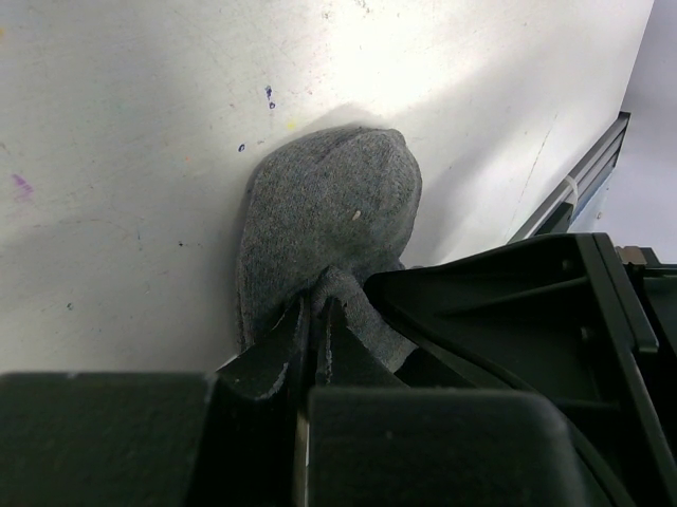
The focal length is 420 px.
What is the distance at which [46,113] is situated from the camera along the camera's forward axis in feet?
0.258

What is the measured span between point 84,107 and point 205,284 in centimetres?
5.7

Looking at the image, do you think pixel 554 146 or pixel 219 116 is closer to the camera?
pixel 219 116

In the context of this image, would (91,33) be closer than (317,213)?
Yes

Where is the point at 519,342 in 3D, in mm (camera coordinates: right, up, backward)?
(57, -27, -128)

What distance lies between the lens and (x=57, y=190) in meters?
0.085

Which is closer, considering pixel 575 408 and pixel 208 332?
pixel 575 408

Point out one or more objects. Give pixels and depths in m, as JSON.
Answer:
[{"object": "grey socks", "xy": [328, 201], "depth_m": 0.127}]

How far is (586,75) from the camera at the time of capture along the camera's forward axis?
31.9 cm

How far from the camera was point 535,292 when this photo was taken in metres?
0.131

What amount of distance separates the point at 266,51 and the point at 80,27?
4.4 cm

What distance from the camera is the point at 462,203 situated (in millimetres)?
235

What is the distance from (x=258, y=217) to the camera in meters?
0.121

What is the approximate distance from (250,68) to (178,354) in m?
0.084

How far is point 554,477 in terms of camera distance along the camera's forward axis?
0.095 feet

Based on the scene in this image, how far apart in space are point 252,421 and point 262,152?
90 millimetres

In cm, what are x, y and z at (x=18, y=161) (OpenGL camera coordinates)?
(-6.1, 1.8, -7.8)

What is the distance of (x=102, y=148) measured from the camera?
0.088 meters
